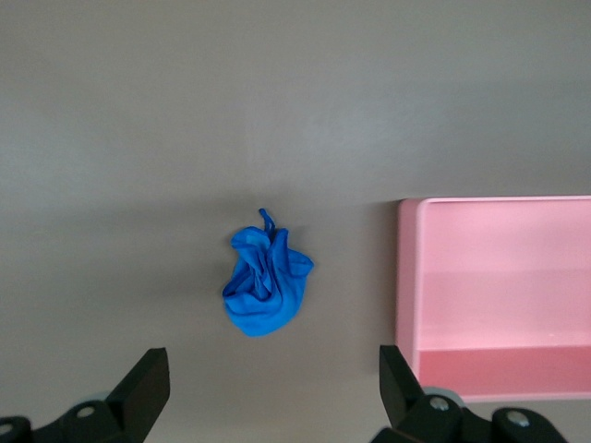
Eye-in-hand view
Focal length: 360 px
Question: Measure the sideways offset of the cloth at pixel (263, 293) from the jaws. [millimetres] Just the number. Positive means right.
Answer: -29

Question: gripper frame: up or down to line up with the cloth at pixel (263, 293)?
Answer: down

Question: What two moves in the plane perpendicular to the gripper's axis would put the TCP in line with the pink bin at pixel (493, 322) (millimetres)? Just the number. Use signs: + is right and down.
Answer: +289, +119

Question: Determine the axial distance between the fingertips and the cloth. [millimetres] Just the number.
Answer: 281

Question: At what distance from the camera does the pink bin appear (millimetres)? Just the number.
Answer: 499

